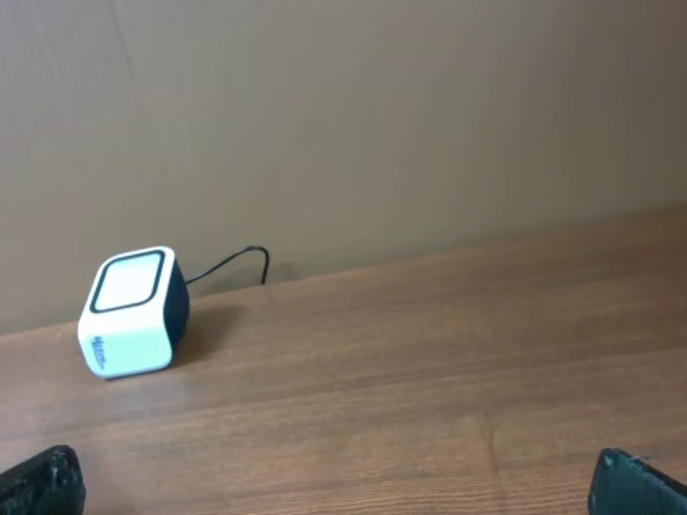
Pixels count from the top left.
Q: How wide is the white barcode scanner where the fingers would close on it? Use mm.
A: 107 mm
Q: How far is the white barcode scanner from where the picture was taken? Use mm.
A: 509 mm
